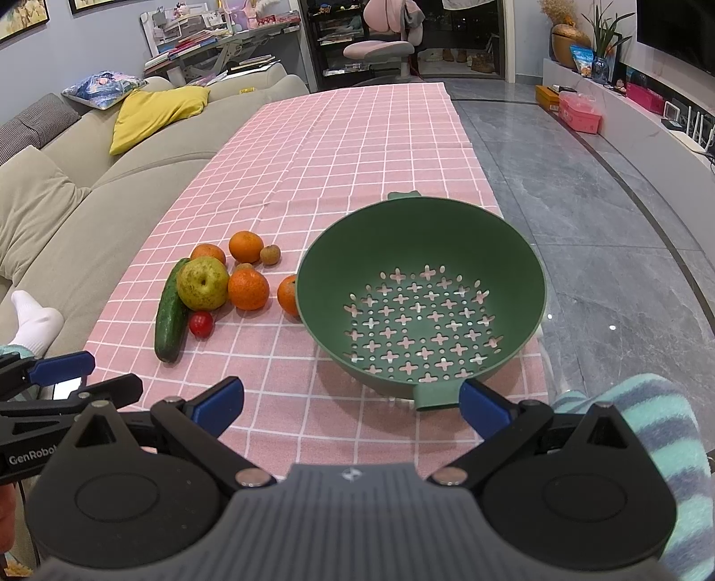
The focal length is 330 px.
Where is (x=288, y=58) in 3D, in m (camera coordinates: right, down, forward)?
(-0.548, -2.037, 2.238)

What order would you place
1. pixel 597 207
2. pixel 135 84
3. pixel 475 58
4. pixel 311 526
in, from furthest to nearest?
pixel 475 58 > pixel 135 84 > pixel 597 207 > pixel 311 526

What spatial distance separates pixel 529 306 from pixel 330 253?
0.18 m

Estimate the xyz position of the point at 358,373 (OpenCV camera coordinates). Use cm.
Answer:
(0.3, 4.6, 21.2)

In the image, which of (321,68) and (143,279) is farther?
(321,68)

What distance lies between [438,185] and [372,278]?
0.725 ft

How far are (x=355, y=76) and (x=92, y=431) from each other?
2914 millimetres

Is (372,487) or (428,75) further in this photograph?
(428,75)

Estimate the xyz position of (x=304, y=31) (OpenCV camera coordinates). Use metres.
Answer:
(-0.394, -2.187, 2.037)

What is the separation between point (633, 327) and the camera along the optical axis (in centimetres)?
67.4

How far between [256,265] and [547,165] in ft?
4.63

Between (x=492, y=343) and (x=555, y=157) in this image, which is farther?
(x=555, y=157)

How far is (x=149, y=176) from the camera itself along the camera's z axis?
0.76 metres

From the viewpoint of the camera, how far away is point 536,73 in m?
2.08

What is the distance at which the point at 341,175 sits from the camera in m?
0.53

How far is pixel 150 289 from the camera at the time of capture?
0.43 m

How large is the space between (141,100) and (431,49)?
334.5 cm

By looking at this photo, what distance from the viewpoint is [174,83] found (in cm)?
148.8

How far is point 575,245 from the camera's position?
2.961 feet

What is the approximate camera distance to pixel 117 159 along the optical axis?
41.49 inches

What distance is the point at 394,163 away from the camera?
536mm

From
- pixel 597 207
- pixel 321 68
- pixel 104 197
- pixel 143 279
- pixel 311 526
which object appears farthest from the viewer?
pixel 321 68

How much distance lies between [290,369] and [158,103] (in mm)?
1440
